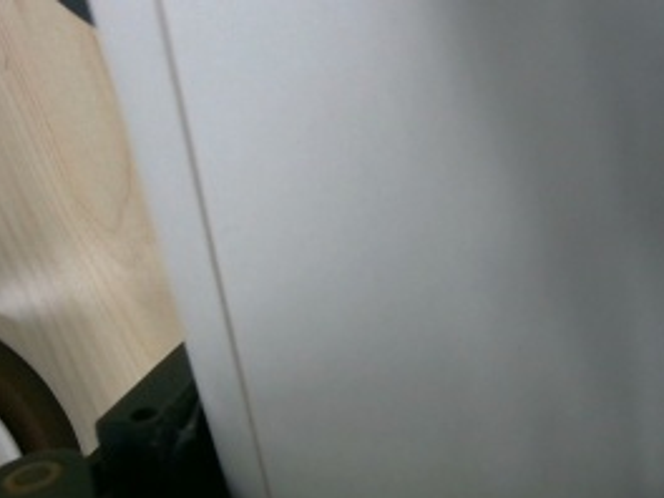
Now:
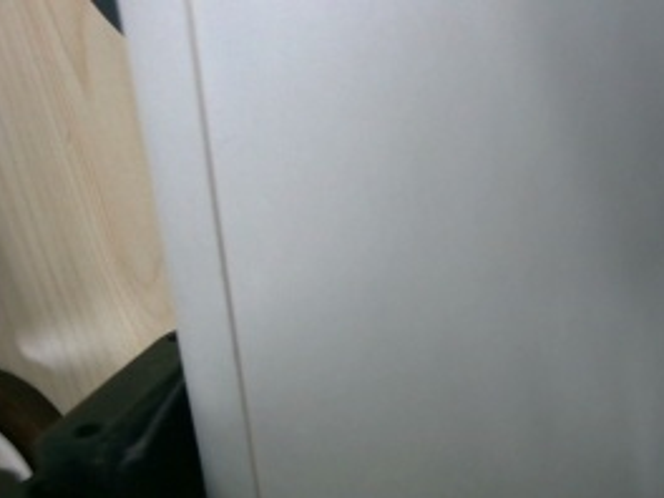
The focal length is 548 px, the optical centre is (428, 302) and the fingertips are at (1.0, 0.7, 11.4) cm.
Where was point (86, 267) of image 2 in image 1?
[43, 211]
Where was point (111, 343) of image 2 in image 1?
[78, 292]
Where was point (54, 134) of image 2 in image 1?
out of view
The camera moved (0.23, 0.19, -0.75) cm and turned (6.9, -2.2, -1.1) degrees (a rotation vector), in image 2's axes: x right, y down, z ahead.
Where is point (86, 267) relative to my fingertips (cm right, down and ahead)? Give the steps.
Match in image 1: (43, 211)
Lens distortion: small
Without the rotation = (43, 211) rotated by (-6.9, 2.2, 1.1) degrees = (79, 272)
Parallax in x = 79 - 86 = -7 px, too small to triangulate
Depth by eye ≈ 19.3 cm
Right of the camera = (x - centre x) × depth / focal length = (86 - 428) × 19.3 / 548 = -12.0 cm
Down from the camera = (y - centre y) × depth / focal length = (267 - 302) × 19.3 / 548 = -1.2 cm
From the fingertips = (right, down, depth) - fingertips = (-12.0, -1.2, 19.3) - (1.0, 0.7, 11.4) = (-13.0, -1.9, 7.9) cm
Is that point where the fingertips would close? no
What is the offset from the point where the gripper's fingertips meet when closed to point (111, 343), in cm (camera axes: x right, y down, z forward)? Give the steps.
Match in image 1: (78, 292)
Lens distortion: small
Without the rotation = (78, 292) rotated by (-6.9, 2.2, 1.1) degrees = (105, 351)
Parallax in y = 351 - 343 = 8 px, too small to triangulate
Depth by eye ≈ 19.5 cm
Right of the camera = (x - centre x) × depth / focal length = (111 - 428) × 19.5 / 548 = -11.3 cm
Down from the camera = (y - centre y) × depth / focal length = (343 - 302) × 19.5 / 548 = 1.5 cm
From the fingertips = (right, down, depth) - fingertips = (-11.3, 1.5, 19.5) - (1.0, 0.7, 11.4) = (-12.3, 0.8, 8.1) cm
Is that point where the fingertips would close? no
